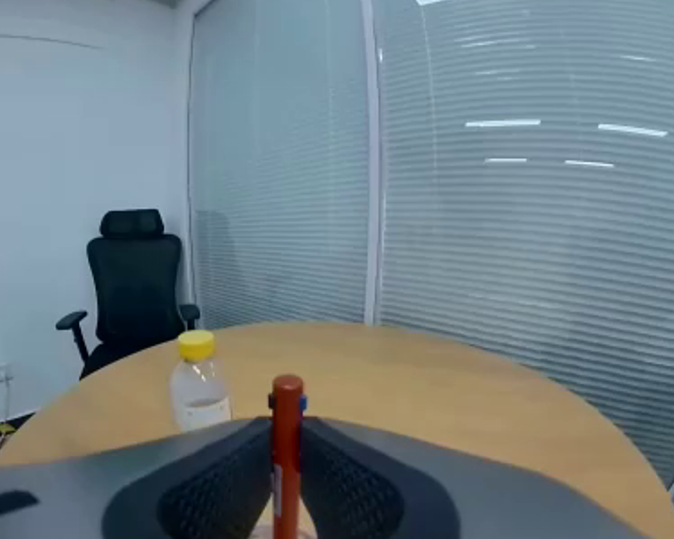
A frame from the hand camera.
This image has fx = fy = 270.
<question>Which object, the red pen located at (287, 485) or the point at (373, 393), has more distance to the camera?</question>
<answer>The point at (373, 393) is deeper.</answer>
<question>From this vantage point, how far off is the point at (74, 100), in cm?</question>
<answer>Depth: 91 cm.</answer>
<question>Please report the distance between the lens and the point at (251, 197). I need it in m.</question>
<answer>Estimated at 1.14 m.</answer>
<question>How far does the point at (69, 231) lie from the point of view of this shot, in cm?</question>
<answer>The point at (69, 231) sits about 101 cm away.</answer>
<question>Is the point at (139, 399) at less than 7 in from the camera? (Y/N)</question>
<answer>N</answer>
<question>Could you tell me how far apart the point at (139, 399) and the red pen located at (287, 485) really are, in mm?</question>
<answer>They're about 442 mm apart.</answer>
